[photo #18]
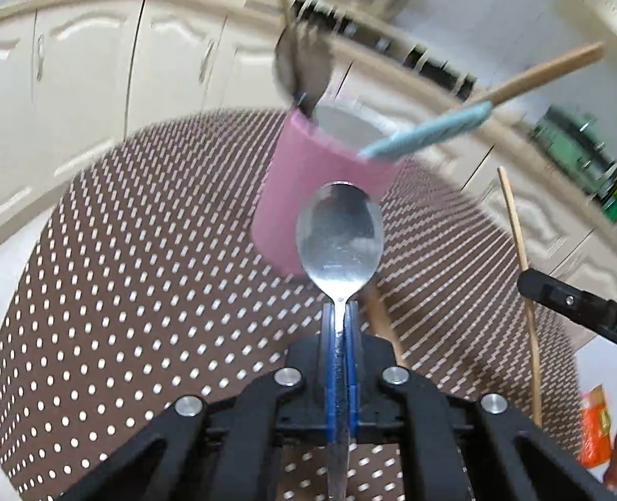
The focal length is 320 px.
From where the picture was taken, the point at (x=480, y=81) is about 97.7 centimeters away.
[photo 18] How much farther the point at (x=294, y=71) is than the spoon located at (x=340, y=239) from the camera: 2.2 centimeters.
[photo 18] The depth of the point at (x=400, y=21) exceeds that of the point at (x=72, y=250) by 79.6 centimeters.
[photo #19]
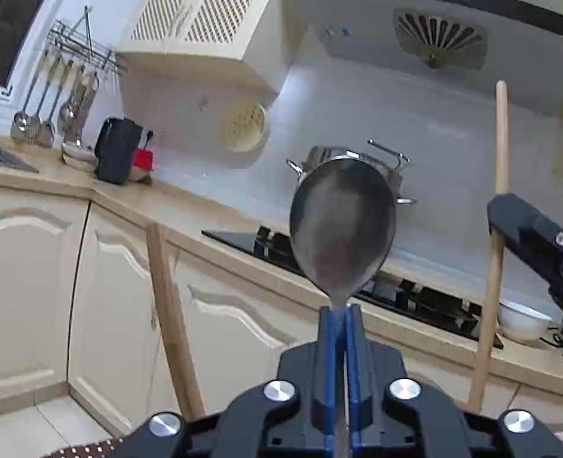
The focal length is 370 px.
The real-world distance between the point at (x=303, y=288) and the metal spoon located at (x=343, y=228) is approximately 59.3 centimeters.
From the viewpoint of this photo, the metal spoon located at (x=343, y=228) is 14.1 centimeters away.
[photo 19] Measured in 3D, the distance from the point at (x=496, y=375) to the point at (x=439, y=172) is 76.6 centimeters.
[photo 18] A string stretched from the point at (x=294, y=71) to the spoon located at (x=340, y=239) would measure 10.3 centimeters.
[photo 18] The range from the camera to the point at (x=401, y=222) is 32.8 centimeters.
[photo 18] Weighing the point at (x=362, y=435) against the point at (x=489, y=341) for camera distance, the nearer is the point at (x=362, y=435).
